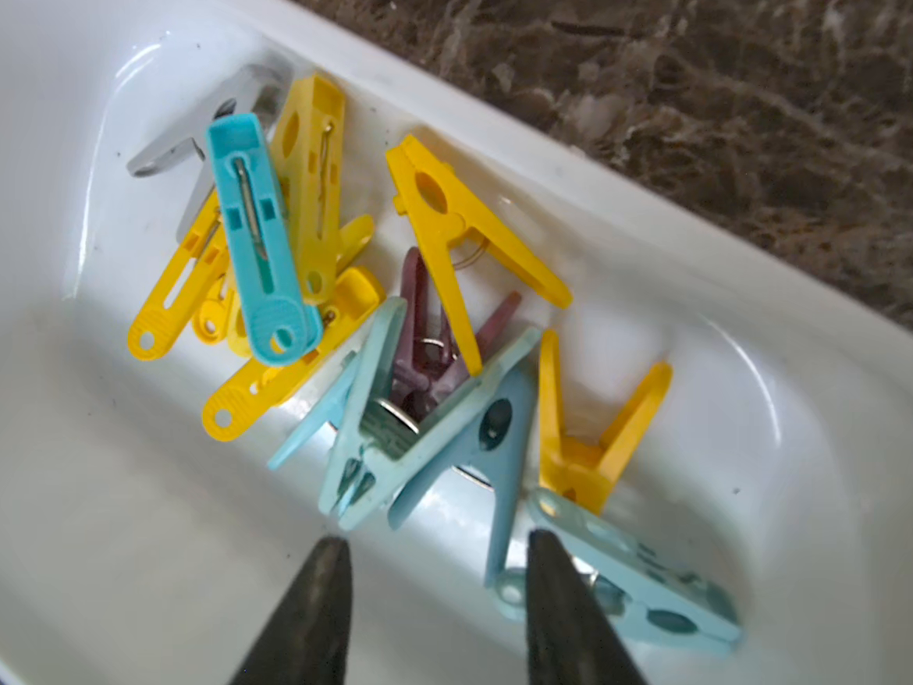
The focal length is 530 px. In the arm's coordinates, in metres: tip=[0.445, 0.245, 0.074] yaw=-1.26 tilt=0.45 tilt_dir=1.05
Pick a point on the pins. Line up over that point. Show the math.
Pins: pixel (255, 238)
Spot straight below the gripper: (488, 457)
Error right in the image ~ -0.049 m
Error up in the image ~ 0.053 m
Image right, in the arm's axes = (cos(yaw), sin(yaw)) = (cos(-1.26), sin(-1.26)) = (0.306, -0.952)
Image up, in the arm's axes = (-sin(yaw), cos(yaw)) = (0.952, 0.306)
Move = error right * image right + error up * image up = -0.049 * (0.306, -0.952) + 0.053 * (0.952, 0.306) = (0.035, 0.063) m
Goal = tip + move = (0.445, 0.245) + (0.035, 0.063) = (0.480, 0.308) m
Length of the move = sqrt(0.035**2 + 0.063**2) = 0.072 m
Lined up before the move (within 0.02 m)? 0.072 >= 0.02, so no
